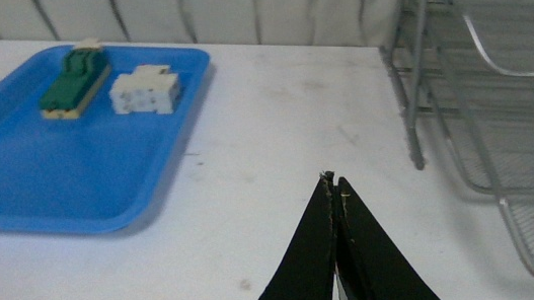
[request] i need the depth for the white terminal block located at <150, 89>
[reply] approx. 49.8 cm
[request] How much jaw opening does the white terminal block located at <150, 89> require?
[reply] approx. 8.2 cm
